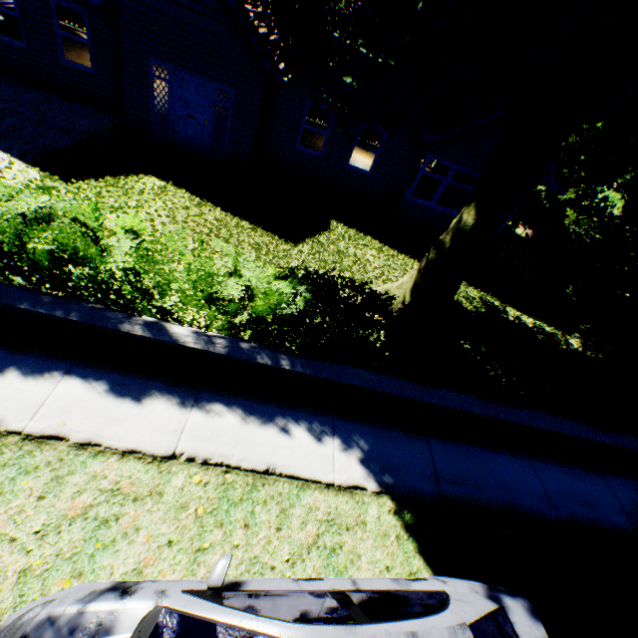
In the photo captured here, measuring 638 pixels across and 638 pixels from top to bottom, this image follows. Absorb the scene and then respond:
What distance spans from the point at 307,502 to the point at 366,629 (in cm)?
202

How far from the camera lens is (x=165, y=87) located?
15.3 m

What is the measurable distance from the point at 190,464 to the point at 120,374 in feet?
5.75

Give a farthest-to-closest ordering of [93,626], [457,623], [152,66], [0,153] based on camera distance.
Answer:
[152,66]
[0,153]
[457,623]
[93,626]

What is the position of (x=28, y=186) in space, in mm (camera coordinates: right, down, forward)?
(-3985, -1812, 4375)

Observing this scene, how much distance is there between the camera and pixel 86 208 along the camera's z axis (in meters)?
4.55

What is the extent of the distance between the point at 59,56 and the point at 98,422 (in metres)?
13.0

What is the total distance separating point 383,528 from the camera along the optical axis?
4387 mm

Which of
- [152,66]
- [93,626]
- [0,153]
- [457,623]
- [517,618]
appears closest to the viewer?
[93,626]

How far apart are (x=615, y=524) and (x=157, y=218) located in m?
11.3

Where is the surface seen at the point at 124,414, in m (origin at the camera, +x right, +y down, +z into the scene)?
(-2.66, 1.30, 4.36)

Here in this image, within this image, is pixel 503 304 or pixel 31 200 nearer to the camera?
pixel 31 200

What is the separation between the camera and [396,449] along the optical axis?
5336mm

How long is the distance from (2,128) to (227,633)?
40.3ft

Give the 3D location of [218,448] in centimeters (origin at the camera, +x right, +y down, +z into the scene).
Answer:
(-140, 180, 445)

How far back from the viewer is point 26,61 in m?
10.5

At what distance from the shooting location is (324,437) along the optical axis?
5.07m

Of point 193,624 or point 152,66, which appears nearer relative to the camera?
point 193,624

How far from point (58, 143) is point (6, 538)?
988 centimetres

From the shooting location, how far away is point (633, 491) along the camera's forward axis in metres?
6.39

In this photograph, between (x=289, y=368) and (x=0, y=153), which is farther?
(x=0, y=153)

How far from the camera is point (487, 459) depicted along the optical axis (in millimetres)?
5801

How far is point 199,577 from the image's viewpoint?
3.44 metres
